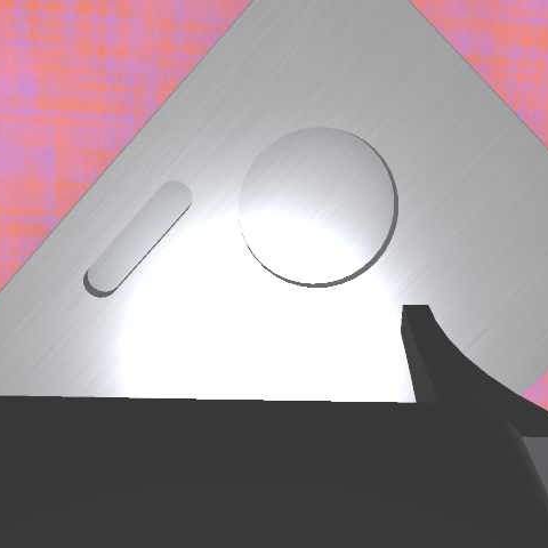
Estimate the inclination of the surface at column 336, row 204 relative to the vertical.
90°.
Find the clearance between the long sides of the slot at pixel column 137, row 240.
0.01 m.
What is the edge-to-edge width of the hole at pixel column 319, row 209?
0.05 m.
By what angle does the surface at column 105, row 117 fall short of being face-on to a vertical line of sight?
0°.
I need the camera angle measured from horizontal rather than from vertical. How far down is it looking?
76°.
